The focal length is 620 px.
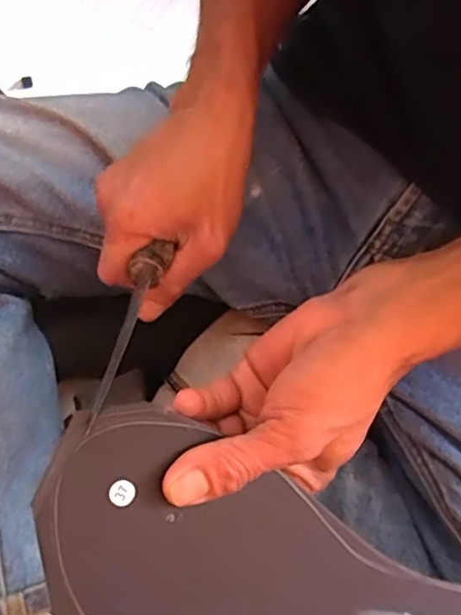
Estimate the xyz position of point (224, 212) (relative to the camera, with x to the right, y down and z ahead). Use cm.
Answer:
(-0.4, -5.2, 34.1)

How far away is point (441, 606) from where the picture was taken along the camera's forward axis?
30.3 cm

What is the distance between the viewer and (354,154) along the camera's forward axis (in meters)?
0.40

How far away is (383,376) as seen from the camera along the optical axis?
27.1cm

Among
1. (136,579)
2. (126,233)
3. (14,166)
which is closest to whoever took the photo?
(136,579)

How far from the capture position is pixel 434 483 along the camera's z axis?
36.0 centimetres

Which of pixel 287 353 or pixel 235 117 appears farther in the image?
pixel 235 117

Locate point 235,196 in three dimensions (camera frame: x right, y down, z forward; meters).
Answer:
(0.002, -0.061, 0.344)

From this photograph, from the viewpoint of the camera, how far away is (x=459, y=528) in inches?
13.70

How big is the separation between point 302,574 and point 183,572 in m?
0.06

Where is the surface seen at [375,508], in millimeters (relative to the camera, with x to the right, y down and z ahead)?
(90, 124, 380)

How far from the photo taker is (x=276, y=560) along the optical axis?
0.923ft

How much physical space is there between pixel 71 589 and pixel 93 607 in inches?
0.50

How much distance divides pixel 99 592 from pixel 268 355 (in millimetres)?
128

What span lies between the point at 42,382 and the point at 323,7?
0.974 ft

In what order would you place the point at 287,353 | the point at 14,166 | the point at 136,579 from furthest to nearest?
the point at 14,166, the point at 287,353, the point at 136,579

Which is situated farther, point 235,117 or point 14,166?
point 14,166

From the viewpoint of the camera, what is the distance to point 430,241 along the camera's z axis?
1.263 feet

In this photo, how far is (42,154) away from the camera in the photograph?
1.306 ft

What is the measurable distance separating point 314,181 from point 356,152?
0.122 feet

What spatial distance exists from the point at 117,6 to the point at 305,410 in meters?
0.60

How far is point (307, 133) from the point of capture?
425 mm
